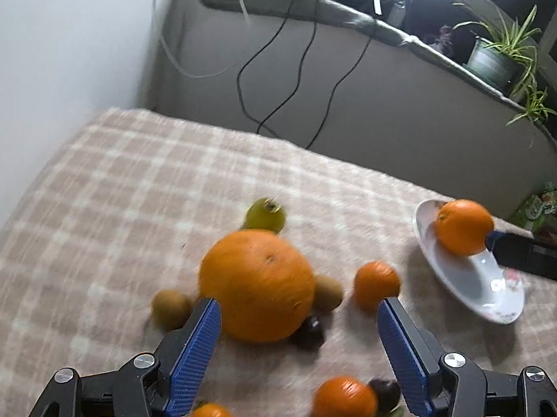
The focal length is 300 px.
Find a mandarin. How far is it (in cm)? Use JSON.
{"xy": [376, 285], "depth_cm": 21.8}
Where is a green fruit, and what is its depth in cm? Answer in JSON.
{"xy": [266, 215], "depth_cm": 24.1}
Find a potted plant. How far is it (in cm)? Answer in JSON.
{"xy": [502, 55], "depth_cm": 54.0}
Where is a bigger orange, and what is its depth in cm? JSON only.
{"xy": [259, 285], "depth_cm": 15.9}
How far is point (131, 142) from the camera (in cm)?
27.4
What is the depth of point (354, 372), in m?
0.19
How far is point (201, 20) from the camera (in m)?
0.45
